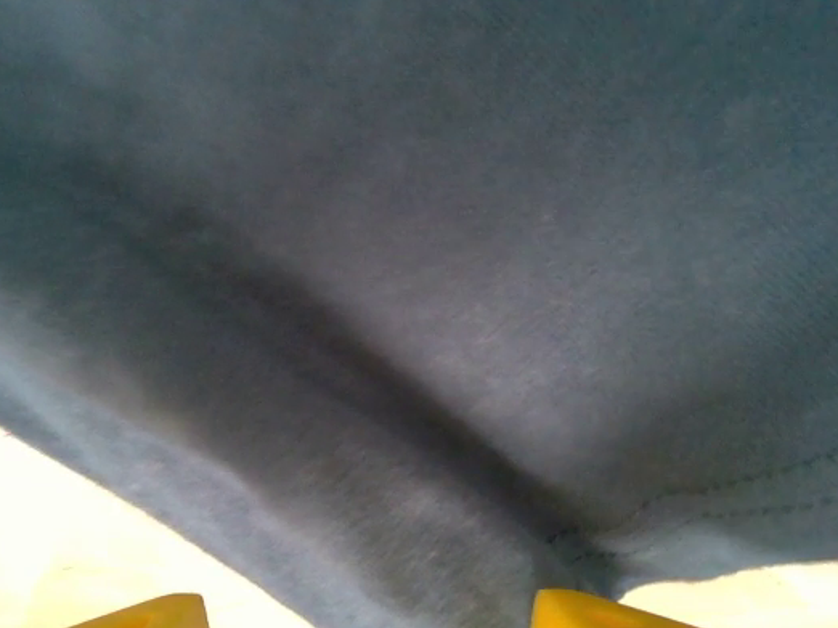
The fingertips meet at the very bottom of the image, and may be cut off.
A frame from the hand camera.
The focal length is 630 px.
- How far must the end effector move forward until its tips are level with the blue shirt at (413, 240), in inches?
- approximately 0.6 inches
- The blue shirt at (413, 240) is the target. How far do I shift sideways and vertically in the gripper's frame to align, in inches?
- 0.2 inches right, 2.1 inches up
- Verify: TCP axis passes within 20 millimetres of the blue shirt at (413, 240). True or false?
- false
